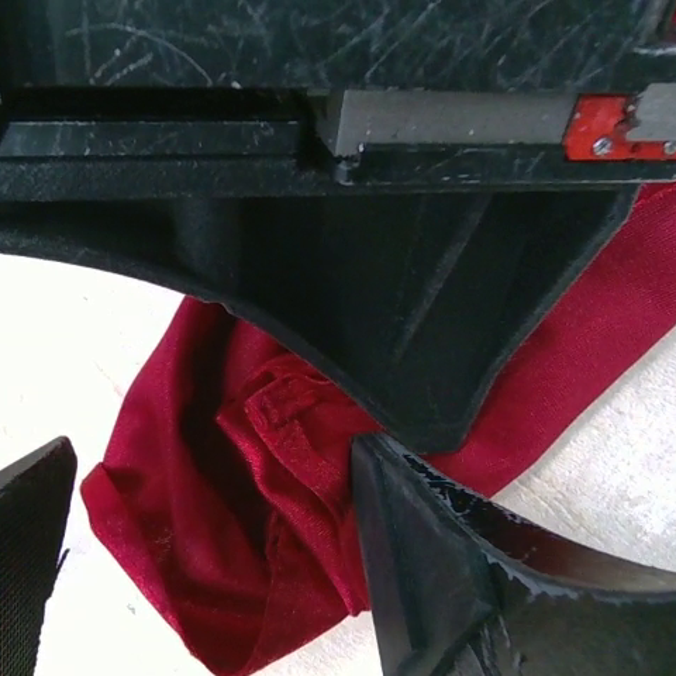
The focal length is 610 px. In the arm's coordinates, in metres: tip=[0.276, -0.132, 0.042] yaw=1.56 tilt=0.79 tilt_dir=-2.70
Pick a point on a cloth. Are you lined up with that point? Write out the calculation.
Cloth: at (216, 499)
Where the gripper would land if lowered straight down: (227, 442)
Offset right in the image ≈ -0.002 m
Offset up in the image ≈ -0.015 m
Image right, in the arm's axes = (cos(yaw), sin(yaw)) = (cos(1.56), sin(1.56)) = (0.011, 1.000)
Image up, in the arm's axes = (-sin(yaw), cos(yaw)) = (-1.000, 0.011)
Move = offset right · image right + offset up · image up = -0.002 · (0.011, 1.000) + (-0.015) · (-1.000, 0.011) = (0.015, -0.002) m
New position = tip + move = (0.276, -0.132) + (0.015, -0.002) = (0.291, -0.134) m
Length of the move = √(0.015² + (-0.002)²) = 0.015 m
Lined up (within 0.02 m)? 0.015 < 0.02, so yes
